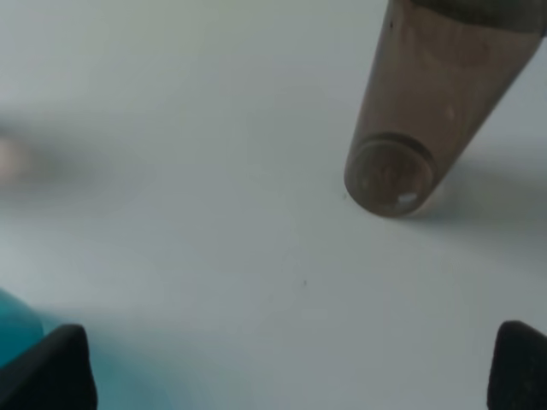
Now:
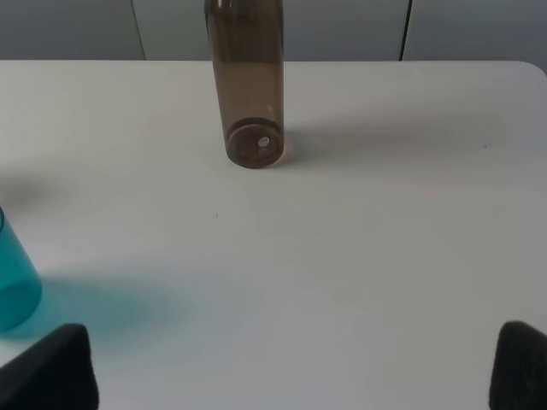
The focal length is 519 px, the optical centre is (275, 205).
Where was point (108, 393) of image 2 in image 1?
out of view
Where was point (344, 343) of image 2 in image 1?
out of view
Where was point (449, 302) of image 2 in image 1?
out of view
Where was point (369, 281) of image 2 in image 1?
out of view
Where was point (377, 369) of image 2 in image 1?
out of view
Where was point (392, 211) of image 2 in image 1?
out of view
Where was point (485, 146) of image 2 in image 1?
out of view
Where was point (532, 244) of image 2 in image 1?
out of view
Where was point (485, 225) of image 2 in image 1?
out of view
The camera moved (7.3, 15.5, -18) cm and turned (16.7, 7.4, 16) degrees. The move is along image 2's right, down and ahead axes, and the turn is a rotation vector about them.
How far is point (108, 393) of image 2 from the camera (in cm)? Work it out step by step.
Same point in image 1: out of view, so can't triangulate
Depth by eye ≈ 37.0 cm
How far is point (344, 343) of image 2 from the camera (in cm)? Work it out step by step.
Same point in image 1: out of view, so can't triangulate
Depth by eye ≈ 39.3 cm
